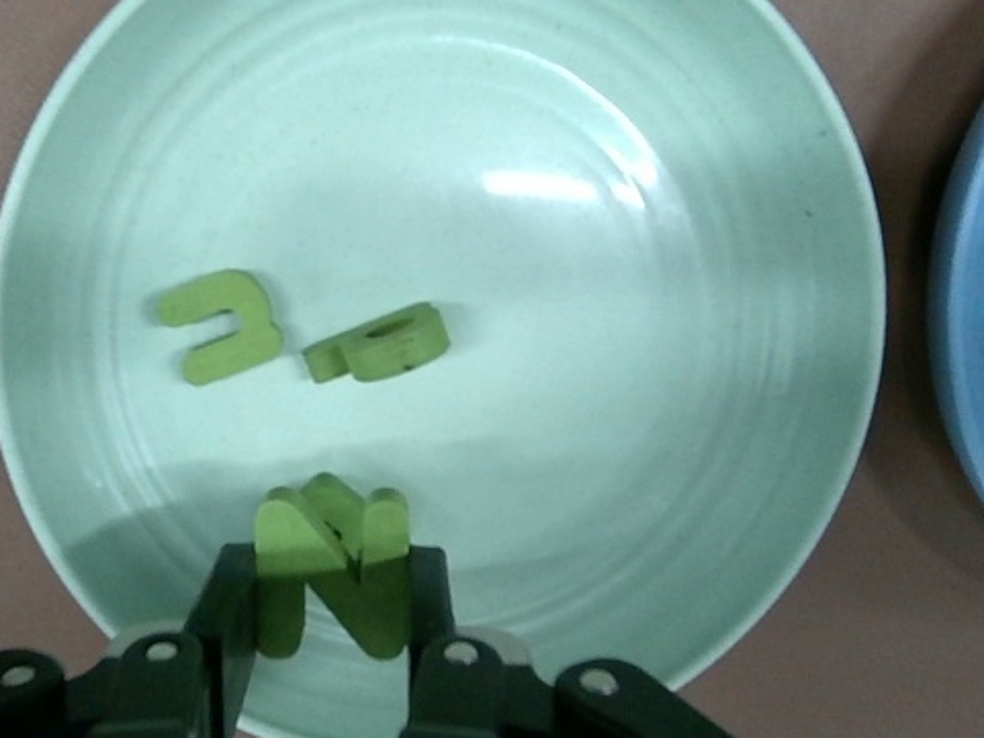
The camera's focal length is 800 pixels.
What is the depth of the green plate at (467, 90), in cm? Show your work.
Actual size ≈ 19.4 cm
Opposite edges: (0, 217), (883, 308)
Size in pixels = √((883 - 0)² + (308 - 217)²) = 888 px
Distance = focal length · actual size / size in pixels = 800 · 19.4 / 888 = 17.5 cm
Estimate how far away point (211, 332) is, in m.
0.186
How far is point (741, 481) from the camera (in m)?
0.196
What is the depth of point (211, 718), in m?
0.122
